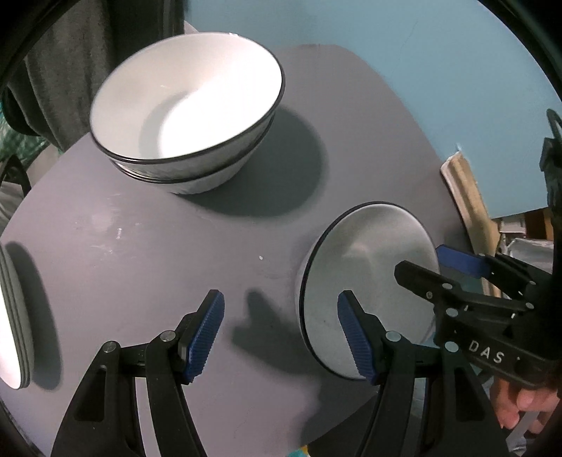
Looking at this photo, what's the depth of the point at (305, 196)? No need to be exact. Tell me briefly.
Somewhere near 168 mm.

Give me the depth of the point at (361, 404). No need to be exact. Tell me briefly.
155 mm.

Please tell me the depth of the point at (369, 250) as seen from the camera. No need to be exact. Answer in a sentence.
The camera is 154 mm from the point at (369, 250).

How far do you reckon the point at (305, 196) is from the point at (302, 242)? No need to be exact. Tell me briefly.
About 37 mm, straight-line.

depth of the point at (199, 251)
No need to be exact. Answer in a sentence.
The depth is 146 mm.

